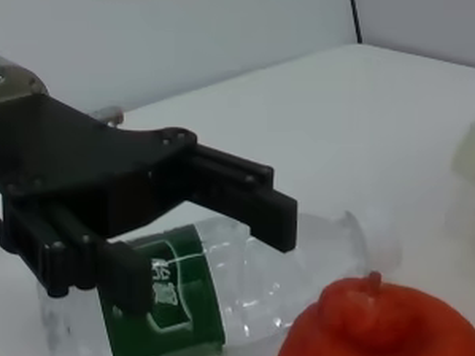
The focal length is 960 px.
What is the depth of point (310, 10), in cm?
99.4
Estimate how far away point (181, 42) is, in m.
0.953
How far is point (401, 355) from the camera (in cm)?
35.3
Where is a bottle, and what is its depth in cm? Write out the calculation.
Location: (231, 304)
Endpoints: (47, 331), (395, 235)
Apparent size = sqrt((395 - 47)^2 + (331 - 235)^2) = 361 px
Real size ≈ 20.6 cm
Distance from the camera = focal length * real size / apparent size = 960 * 20.6 / 361 = 54.8 cm
